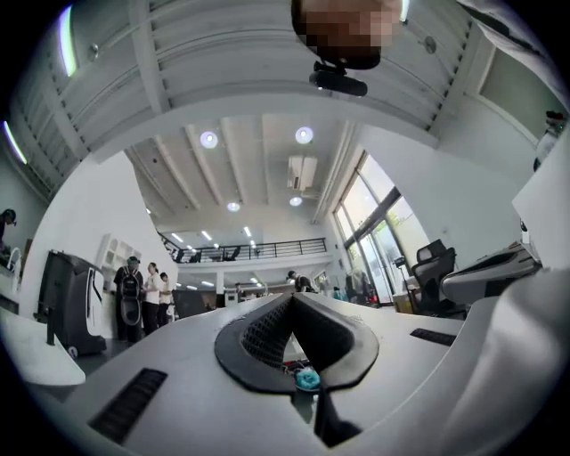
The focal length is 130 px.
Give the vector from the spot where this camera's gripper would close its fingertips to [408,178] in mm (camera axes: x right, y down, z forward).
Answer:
(2338, -1012, 1938)

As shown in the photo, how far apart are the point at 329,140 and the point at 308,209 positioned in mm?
3697

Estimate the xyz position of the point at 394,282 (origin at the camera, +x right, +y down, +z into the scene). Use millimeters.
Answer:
(2736, 1447, 2838)

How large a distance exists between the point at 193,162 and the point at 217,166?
40.27 inches

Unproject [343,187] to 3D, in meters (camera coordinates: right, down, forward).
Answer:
(2.024, -1.482, 4.703)

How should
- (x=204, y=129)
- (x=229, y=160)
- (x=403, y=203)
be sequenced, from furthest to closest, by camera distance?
(x=229, y=160), (x=204, y=129), (x=403, y=203)

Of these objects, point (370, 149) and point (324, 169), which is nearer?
point (370, 149)

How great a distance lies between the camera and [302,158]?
14.111ft

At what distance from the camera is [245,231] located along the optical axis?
22.323 ft

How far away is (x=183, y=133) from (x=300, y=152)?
4426 mm

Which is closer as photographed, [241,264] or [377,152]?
[377,152]

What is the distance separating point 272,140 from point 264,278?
20.485 ft

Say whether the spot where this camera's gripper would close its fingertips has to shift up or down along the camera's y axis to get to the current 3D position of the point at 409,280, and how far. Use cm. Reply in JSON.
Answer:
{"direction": "down", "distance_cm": 91.2}

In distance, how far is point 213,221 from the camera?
648.1 cm

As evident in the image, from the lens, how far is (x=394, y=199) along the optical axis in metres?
2.705

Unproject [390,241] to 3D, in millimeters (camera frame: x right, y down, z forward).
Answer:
(2655, 381, 3029)

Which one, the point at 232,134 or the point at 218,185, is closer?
the point at 232,134

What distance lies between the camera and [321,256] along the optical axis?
19.331ft

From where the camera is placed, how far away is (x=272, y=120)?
368.2cm

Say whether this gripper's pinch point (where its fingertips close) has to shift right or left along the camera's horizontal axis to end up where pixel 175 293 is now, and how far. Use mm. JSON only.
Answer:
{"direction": "left", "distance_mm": 1044}

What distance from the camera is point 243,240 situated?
268.69 inches

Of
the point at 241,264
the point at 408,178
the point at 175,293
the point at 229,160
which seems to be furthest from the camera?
the point at 241,264

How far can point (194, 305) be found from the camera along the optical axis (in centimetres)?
110.7

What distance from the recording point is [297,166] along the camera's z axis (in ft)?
15.024

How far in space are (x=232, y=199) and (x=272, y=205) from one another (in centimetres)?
219.1

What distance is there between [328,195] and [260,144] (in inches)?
130.00

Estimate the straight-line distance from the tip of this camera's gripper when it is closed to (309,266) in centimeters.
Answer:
651.3
